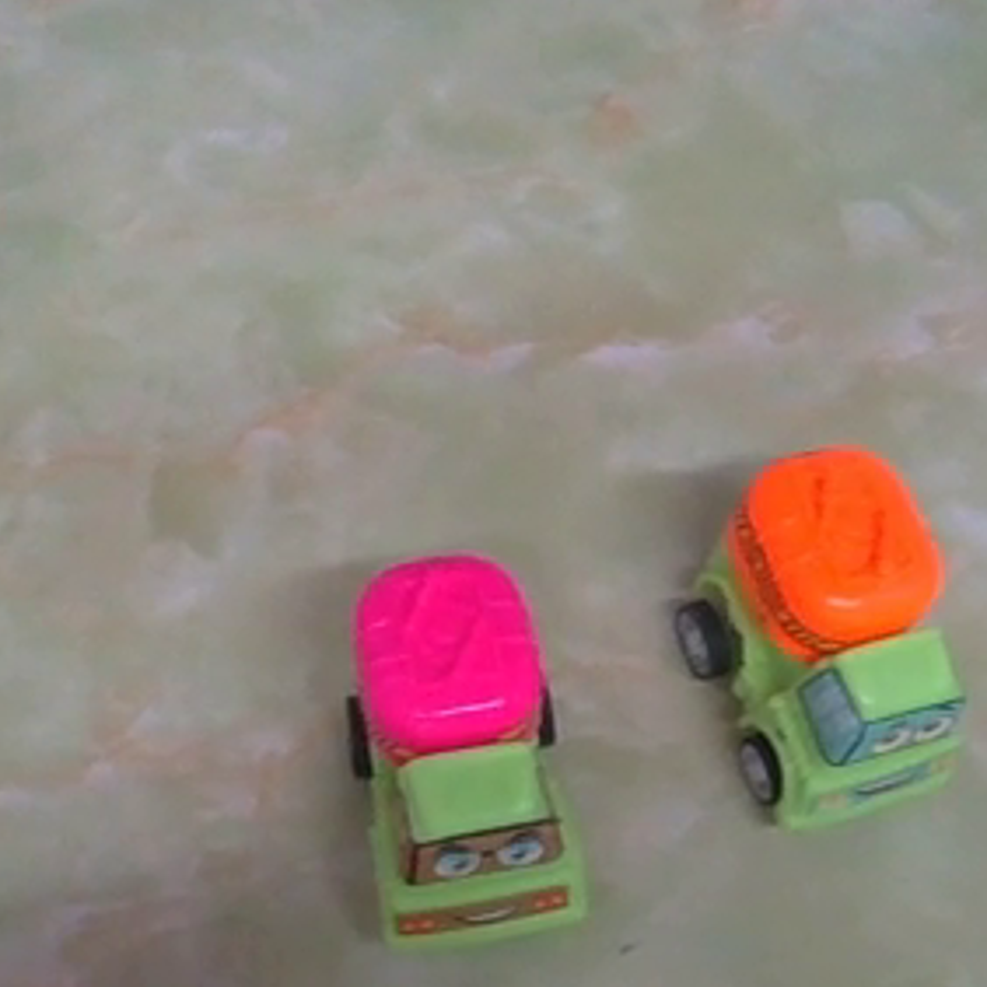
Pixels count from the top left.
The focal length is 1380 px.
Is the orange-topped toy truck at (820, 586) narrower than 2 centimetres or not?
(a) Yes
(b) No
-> b
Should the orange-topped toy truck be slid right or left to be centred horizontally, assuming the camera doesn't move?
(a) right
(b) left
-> b
